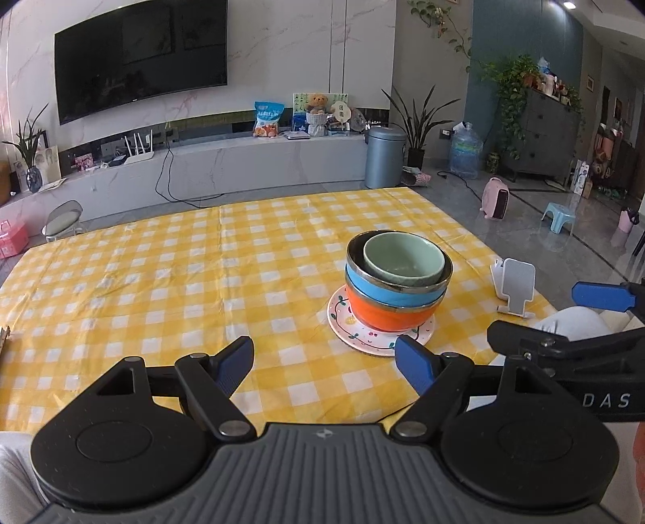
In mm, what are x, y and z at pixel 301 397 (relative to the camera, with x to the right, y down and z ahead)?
(-24, 140, 309)

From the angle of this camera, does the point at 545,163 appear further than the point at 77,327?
Yes

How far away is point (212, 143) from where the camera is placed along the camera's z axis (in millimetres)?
1705

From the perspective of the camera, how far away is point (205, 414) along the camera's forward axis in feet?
0.21

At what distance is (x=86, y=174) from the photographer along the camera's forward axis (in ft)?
4.68

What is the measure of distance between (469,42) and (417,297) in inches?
105.13

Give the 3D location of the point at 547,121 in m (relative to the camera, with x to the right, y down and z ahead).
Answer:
(2.216, -1.468, 2.082)

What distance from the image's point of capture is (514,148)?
7.318 feet

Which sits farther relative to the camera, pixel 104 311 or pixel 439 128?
pixel 439 128

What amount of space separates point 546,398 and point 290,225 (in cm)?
59.1

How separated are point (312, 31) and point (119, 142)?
1489mm

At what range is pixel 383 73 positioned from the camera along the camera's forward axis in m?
1.84

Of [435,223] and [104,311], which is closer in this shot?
[104,311]

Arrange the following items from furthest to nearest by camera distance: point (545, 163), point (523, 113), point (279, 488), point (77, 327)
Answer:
point (545, 163) → point (523, 113) → point (77, 327) → point (279, 488)

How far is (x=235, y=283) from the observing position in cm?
46.4

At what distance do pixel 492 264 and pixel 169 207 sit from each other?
1742 mm

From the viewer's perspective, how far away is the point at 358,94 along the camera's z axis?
189.2 centimetres

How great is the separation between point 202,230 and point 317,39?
1.77 metres

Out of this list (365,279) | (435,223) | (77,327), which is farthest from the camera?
(435,223)

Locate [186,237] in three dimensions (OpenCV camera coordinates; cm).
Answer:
(-28.7, -6.8, 58.0)

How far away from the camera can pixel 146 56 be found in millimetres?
1242

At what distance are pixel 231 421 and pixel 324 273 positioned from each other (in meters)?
0.43

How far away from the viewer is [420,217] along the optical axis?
67.8 centimetres
